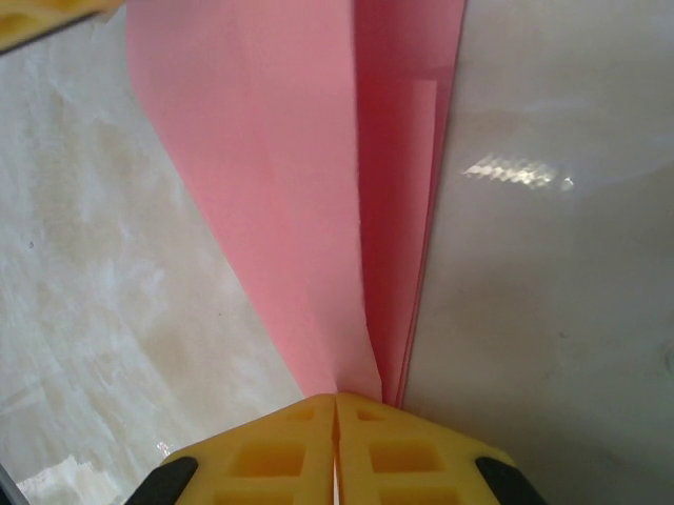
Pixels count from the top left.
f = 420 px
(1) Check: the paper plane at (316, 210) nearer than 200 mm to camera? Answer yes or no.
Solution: yes
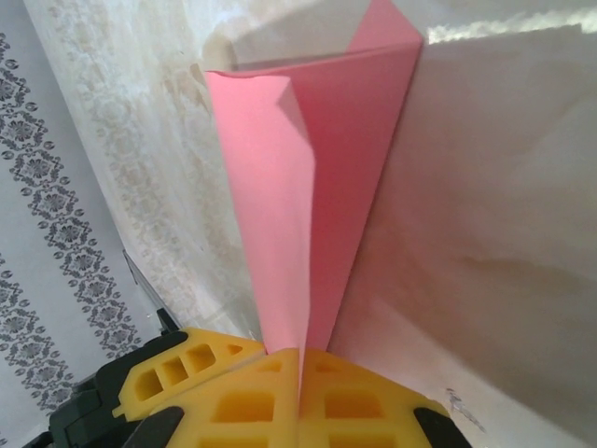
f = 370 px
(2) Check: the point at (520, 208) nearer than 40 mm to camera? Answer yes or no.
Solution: no
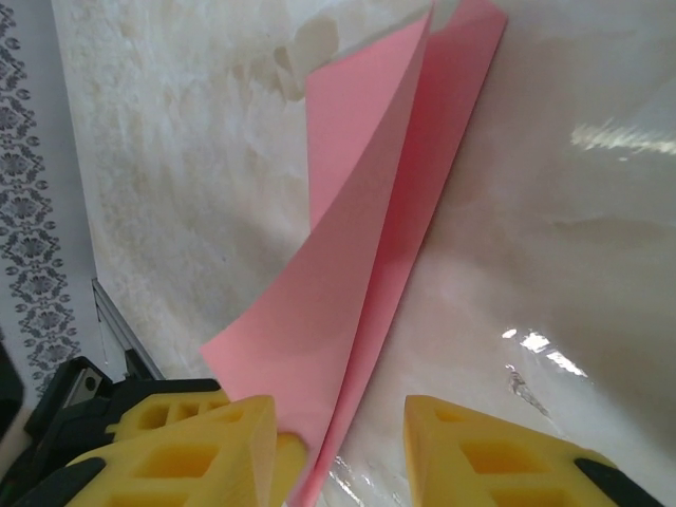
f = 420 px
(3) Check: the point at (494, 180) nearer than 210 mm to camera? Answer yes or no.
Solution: yes
